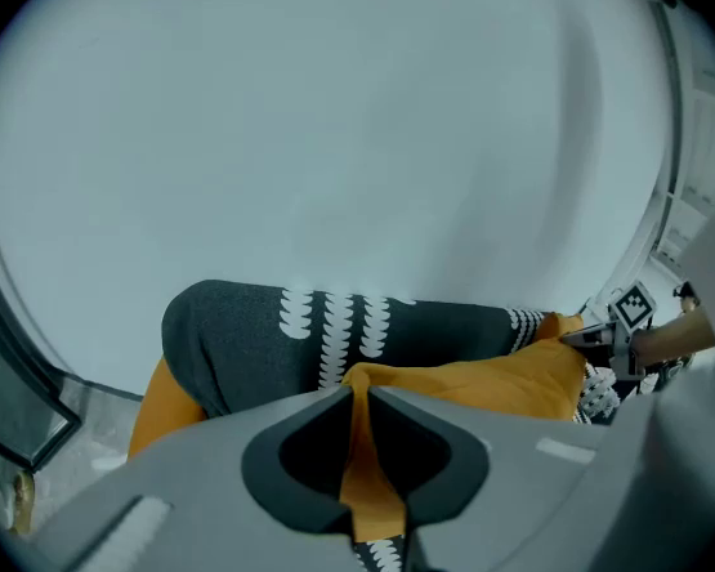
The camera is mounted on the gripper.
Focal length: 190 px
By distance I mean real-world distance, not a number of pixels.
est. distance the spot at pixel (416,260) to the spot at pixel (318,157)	0.221 metres
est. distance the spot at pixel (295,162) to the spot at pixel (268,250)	0.123 metres
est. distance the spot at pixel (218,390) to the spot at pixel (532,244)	0.717 metres
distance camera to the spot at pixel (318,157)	0.210 metres
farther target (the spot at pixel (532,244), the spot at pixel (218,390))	the spot at pixel (532,244)
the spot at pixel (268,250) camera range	0.264 metres
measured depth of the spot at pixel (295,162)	0.208 metres
